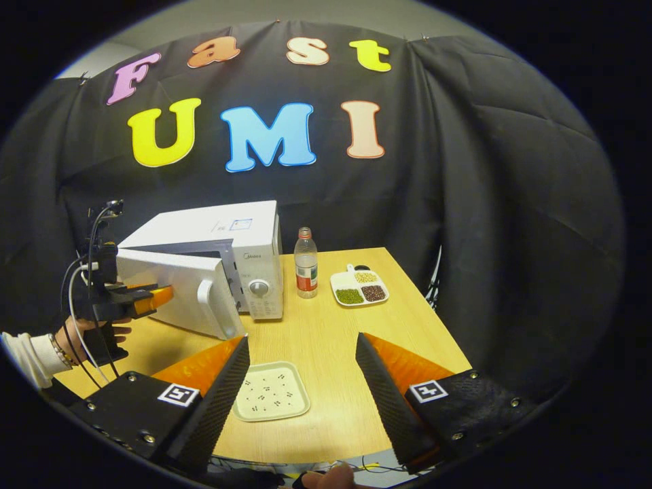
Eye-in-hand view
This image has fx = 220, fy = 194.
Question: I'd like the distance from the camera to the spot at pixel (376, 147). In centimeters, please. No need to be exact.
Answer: 75

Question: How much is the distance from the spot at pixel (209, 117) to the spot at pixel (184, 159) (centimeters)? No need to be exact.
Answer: 21

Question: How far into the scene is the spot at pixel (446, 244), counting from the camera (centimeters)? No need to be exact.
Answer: 76

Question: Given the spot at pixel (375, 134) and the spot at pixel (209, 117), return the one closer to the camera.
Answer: spot at pixel (209, 117)

